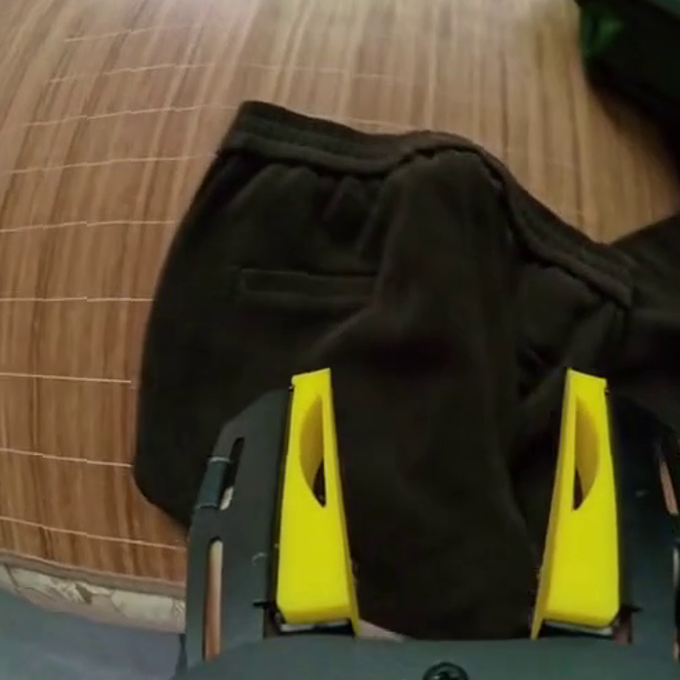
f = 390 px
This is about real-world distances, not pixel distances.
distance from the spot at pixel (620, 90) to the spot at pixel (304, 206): 368 millimetres
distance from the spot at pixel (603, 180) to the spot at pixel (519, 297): 175 millimetres
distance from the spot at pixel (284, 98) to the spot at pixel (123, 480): 339 millimetres
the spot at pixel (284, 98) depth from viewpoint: 313 millimetres
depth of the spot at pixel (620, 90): 304 millimetres
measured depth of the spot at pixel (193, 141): 313 millimetres
